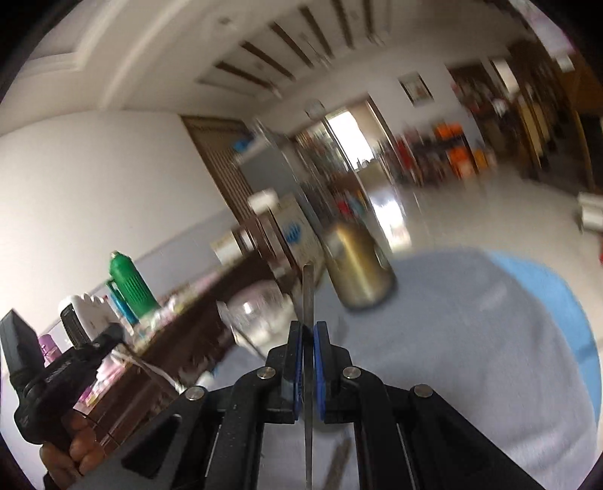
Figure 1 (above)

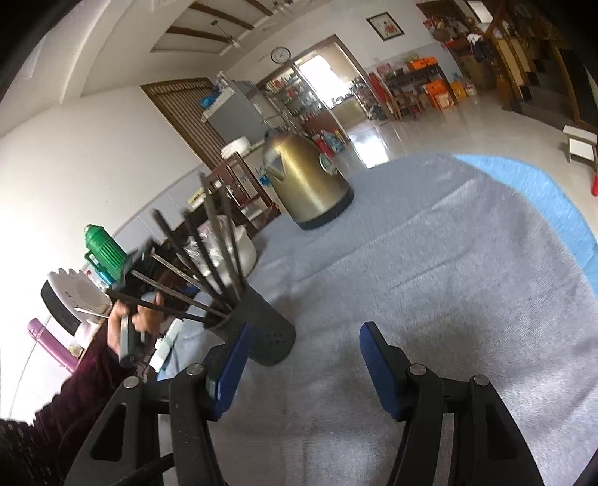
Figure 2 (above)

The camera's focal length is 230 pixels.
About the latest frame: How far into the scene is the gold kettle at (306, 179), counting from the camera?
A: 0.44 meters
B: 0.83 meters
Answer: A: 0.44 meters
